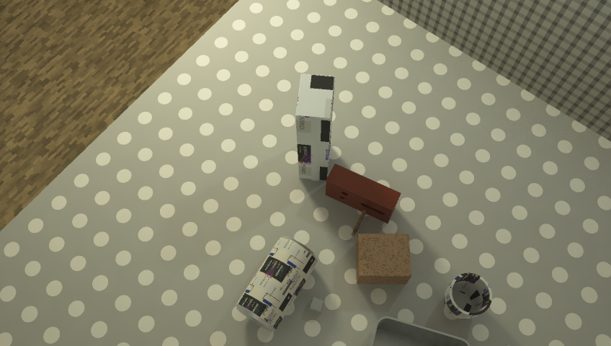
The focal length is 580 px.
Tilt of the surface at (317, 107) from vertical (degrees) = 90
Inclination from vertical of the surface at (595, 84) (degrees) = 0
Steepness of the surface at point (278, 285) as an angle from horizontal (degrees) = 15
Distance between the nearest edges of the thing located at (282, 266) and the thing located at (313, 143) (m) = 0.111
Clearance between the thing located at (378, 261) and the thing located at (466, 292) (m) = 0.052
